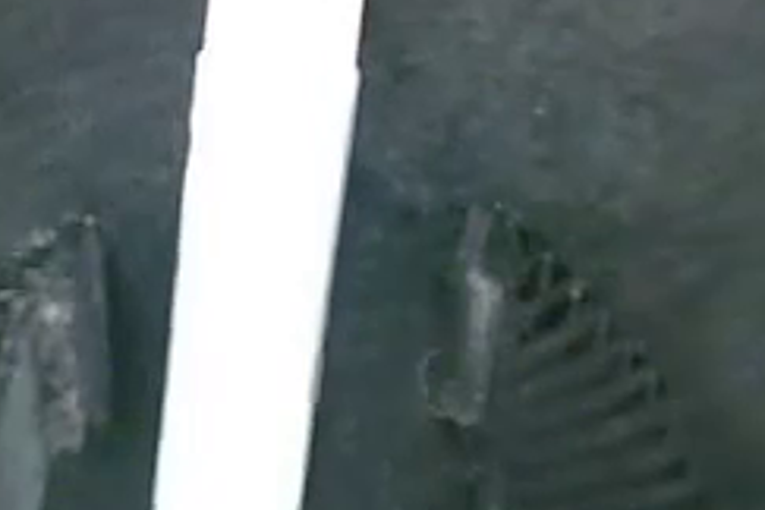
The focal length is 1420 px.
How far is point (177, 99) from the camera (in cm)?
12.1
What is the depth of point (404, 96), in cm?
12.1
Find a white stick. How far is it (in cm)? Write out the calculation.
Location: (259, 259)
Edge pixels: (168, 354), (321, 369)
Span in the image = sqrt((321 - 168)**2 + (369 - 354)**2) = 154 px
Real span ~ 1.3 cm
Depth = focal length * real span / span in the image = 1420 * 1.3 / 154 = 12.0 cm
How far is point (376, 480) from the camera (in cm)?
12.9
